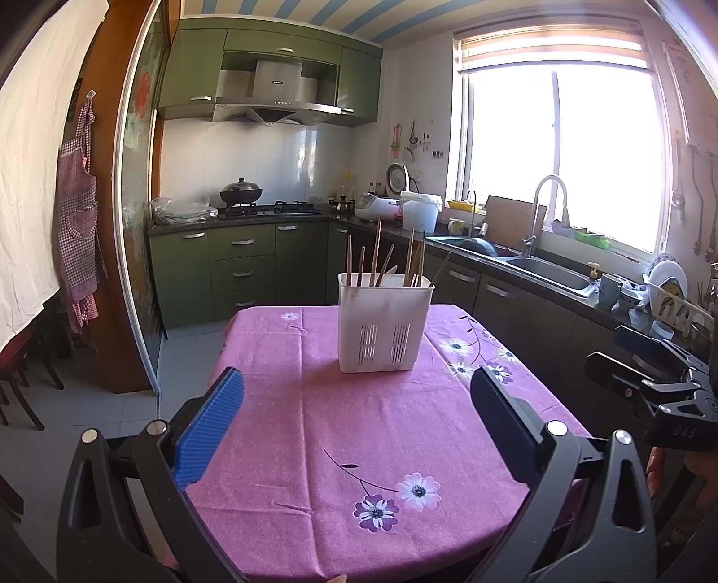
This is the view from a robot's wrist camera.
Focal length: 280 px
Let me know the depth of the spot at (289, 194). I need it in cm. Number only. 225.8
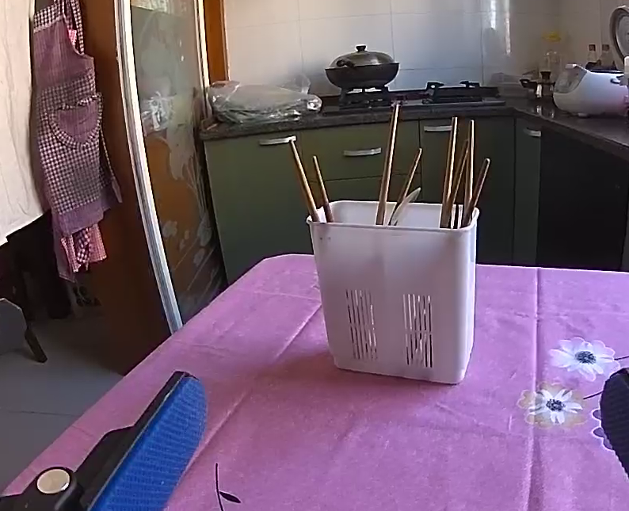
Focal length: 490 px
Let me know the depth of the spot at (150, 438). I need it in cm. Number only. 9.6
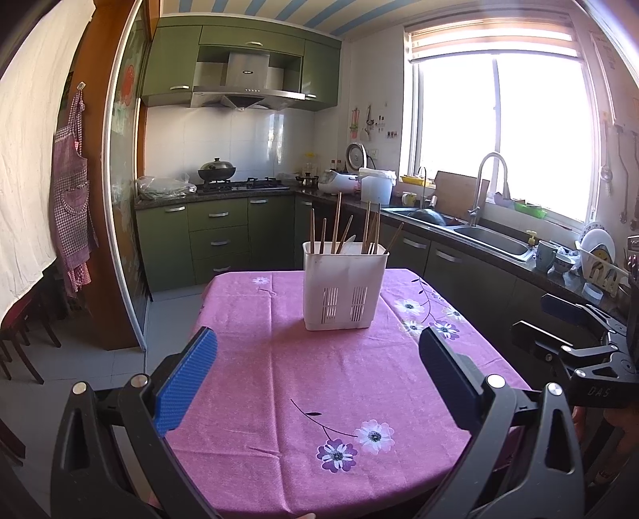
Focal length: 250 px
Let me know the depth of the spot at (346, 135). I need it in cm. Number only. 206.1
